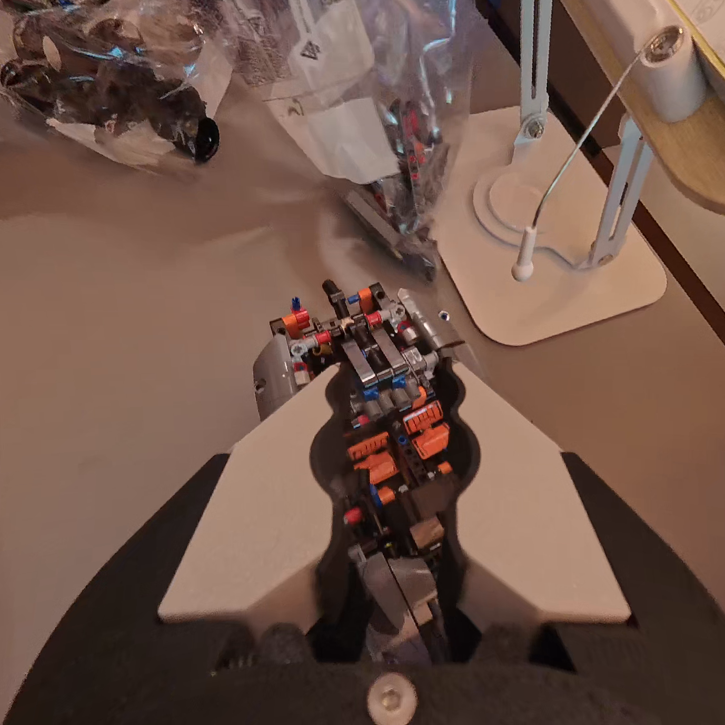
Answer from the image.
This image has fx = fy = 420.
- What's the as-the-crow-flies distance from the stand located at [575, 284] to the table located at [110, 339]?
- 33.3cm
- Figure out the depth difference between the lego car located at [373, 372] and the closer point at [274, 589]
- 15.4cm
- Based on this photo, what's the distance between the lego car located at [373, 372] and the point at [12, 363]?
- 23.5cm
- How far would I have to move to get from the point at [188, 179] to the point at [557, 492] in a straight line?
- 37.1cm
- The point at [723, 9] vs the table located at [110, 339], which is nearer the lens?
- the point at [723, 9]
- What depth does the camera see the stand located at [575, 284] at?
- 32.1cm
